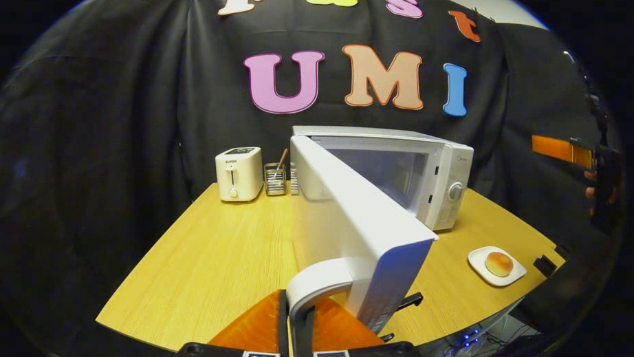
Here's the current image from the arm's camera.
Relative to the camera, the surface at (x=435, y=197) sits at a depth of 45.6 centimetres.
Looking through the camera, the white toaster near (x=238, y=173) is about 60.9 centimetres away.
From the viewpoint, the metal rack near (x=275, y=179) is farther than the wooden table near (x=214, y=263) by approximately 34.3 centimetres.
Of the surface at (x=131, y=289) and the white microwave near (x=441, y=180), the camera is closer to the surface at (x=131, y=289).
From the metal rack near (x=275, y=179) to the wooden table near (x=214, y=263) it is 38.9 centimetres.
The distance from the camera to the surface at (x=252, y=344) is 6.4 centimetres.
